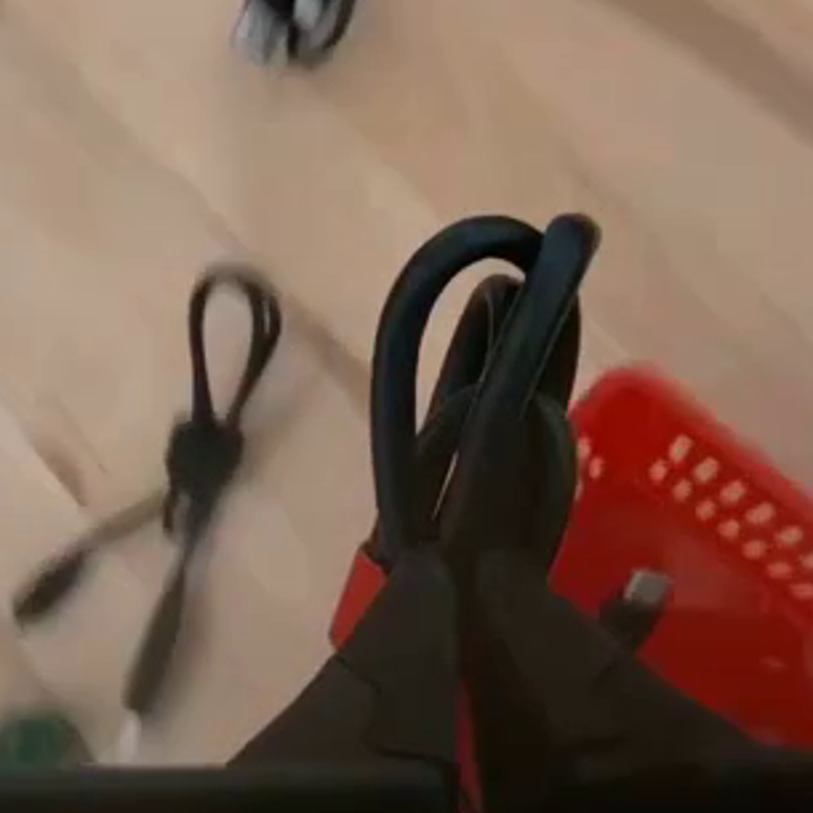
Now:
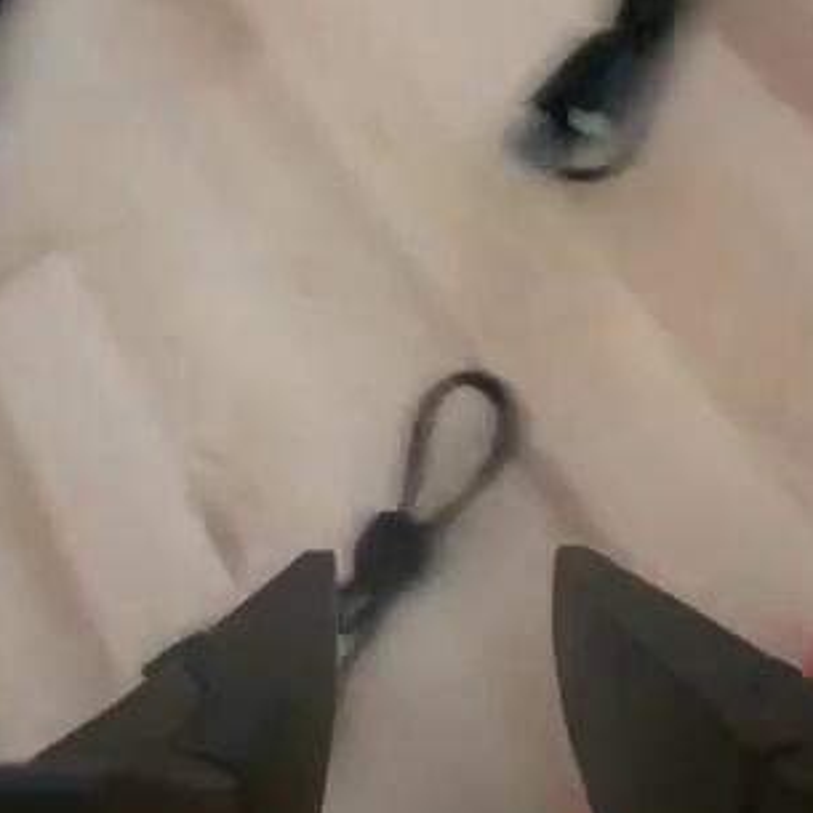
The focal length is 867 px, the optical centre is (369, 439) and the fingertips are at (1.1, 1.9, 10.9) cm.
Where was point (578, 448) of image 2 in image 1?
[340, 301]
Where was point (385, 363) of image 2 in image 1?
[163, 275]
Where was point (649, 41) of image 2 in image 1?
out of view
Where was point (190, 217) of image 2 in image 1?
out of view
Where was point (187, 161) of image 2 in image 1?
out of view
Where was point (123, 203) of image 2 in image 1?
out of view
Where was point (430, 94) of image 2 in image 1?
[164, 8]
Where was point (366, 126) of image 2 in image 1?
[113, 54]
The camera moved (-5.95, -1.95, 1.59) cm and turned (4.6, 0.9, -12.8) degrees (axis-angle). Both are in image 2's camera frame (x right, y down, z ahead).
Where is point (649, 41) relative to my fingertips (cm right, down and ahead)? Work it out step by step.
In image 1: out of view, so can't triangulate
Depth by eye: about 24.9 cm
Right of the camera = (x - centre x) * depth / focal length = (649 - 369) * 24.9 / 867 = 8.0 cm
Down from the camera = (y - centre y) * depth / focal length = (41 - 439) * 24.9 / 867 = -11.4 cm
Offset = (right, down, depth) - fingertips = (8.0, -11.4, 24.9) - (1.1, 1.9, 10.9) = (6.9, -13.3, 14.0) cm
Between the fingers? no
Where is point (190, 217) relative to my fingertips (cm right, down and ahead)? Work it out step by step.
In image 1: out of view, so can't triangulate
Depth by eye: about 28.0 cm
Right of the camera = (x - centre x) * depth / focal length = (190 - 369) * 28.0 / 867 = -5.8 cm
Down from the camera = (y - centre y) * depth / focal length = (217 - 439) * 28.0 / 867 = -7.2 cm
Offset = (right, down, depth) - fingertips = (-5.8, -7.2, 28.0) - (1.1, 1.9, 10.9) = (-6.9, -9.1, 17.1) cm
Between the fingers? no
